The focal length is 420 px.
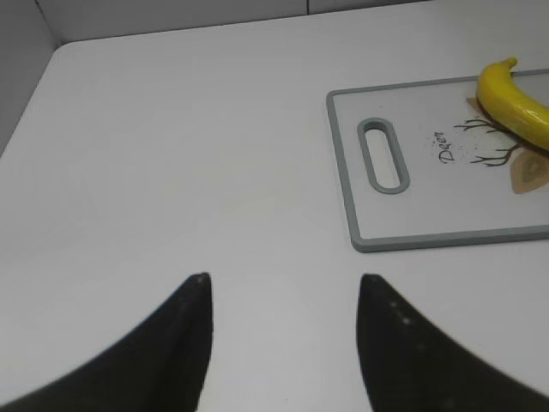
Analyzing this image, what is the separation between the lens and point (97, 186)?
46.9cm

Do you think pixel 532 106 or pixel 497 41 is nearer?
pixel 532 106

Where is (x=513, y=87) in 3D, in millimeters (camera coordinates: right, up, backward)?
(251, 111, -452)

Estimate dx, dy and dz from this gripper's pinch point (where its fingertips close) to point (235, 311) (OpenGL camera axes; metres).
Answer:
(-0.038, -0.069, -0.242)

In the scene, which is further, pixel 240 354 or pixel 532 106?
pixel 532 106

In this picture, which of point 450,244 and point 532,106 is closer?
point 450,244

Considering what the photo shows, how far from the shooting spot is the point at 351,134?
0.479 meters

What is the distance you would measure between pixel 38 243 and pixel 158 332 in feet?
1.326

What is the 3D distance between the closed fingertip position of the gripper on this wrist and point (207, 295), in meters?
0.024

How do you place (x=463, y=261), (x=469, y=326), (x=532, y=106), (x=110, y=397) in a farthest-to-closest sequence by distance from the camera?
1. (x=532, y=106)
2. (x=463, y=261)
3. (x=469, y=326)
4. (x=110, y=397)

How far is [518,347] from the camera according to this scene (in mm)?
323

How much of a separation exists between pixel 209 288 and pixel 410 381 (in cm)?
5.7

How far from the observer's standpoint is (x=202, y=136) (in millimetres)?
506

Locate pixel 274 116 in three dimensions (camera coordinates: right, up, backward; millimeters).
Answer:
(-4, 94, -517)

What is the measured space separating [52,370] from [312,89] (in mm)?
409

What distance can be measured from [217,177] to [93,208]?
0.135m

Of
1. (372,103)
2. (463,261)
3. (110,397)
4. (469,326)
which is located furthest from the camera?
(372,103)

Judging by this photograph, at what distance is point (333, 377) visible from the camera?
1.053ft

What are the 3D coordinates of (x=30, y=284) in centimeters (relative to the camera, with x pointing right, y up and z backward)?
(-23.1, -8.6, -39.7)

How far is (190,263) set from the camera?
396mm

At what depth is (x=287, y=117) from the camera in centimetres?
51.4

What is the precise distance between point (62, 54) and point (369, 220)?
0.542 meters

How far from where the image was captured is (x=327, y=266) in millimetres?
381

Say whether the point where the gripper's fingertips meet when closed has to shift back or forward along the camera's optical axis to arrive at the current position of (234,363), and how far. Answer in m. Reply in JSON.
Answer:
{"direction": "forward", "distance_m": 0.214}

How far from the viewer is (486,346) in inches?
12.80

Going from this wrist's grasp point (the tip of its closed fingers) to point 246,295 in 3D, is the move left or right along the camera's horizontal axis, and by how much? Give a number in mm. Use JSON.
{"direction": "left", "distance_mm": 29}

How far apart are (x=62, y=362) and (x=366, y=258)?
0.889 feet
